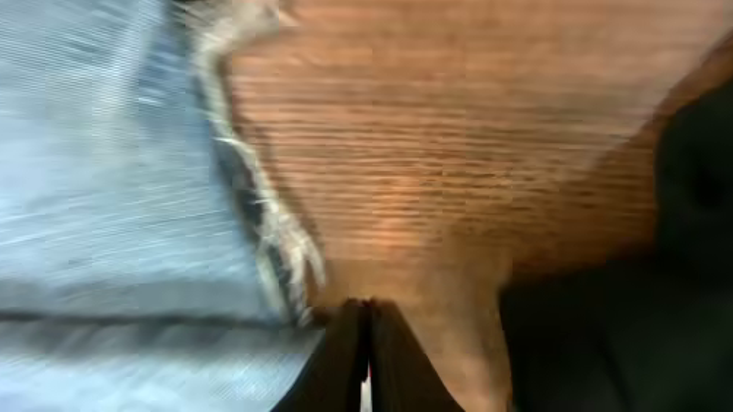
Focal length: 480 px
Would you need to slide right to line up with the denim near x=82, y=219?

Nope.

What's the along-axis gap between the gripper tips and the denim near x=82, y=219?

3.1 centimeters.

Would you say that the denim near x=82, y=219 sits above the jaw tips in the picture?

Yep.

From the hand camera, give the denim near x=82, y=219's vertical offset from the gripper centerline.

0.3 centimeters up.

